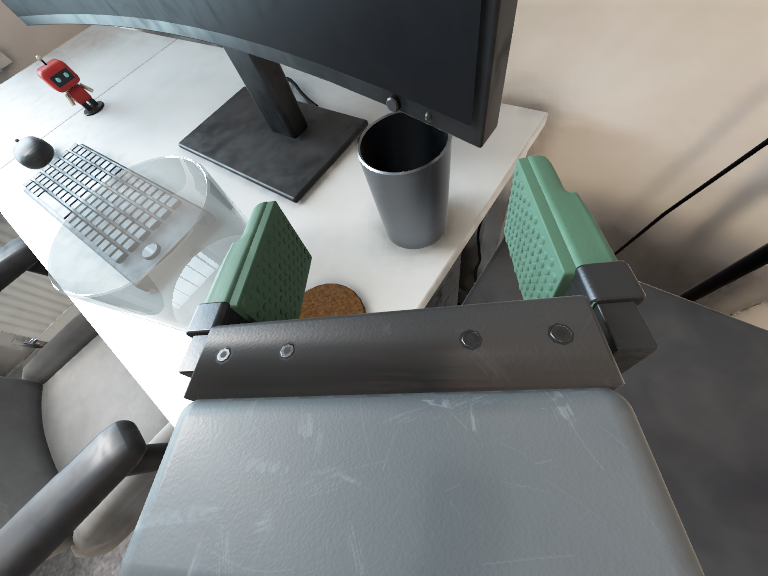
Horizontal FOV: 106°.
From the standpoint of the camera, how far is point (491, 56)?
128mm

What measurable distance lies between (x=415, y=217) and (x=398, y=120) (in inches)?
3.49

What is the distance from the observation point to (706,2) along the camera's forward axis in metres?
0.251

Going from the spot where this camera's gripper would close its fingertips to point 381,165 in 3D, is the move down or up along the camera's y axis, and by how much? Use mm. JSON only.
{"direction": "up", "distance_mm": 92}

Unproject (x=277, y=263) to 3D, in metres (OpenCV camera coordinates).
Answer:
(-0.044, -0.010, 0.118)

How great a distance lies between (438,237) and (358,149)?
12.6cm

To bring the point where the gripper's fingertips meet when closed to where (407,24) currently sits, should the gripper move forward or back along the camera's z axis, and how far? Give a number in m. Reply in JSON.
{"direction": "forward", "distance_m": 0.018}

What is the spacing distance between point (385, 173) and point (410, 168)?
95 millimetres

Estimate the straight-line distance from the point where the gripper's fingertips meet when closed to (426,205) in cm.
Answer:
14.3

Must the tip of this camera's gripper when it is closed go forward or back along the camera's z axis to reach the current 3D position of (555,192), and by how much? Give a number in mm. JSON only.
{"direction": "back", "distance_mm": 38}

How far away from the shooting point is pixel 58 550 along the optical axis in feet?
1.634

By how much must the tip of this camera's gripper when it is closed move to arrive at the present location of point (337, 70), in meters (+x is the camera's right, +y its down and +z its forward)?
(-0.040, -0.130, 0.087)

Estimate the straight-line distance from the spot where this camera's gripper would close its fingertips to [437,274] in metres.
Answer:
0.183

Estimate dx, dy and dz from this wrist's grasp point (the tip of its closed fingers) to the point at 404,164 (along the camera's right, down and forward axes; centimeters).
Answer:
(1.7, -9.9, 17.7)

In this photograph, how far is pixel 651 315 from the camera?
0.262 m

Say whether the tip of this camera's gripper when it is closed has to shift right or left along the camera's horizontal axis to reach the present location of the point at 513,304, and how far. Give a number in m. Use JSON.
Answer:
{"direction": "right", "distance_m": 0.024}

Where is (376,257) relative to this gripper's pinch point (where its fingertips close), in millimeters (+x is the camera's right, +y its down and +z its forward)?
(-13, -3, 199)

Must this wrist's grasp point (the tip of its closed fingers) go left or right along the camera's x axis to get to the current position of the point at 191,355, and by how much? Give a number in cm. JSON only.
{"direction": "left", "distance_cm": 6.2}

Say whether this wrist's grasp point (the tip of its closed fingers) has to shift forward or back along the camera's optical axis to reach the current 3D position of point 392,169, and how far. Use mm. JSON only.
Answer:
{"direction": "forward", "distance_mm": 177}

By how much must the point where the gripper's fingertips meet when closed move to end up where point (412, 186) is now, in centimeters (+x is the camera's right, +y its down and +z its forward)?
(1.8, -5.1, 10.7)
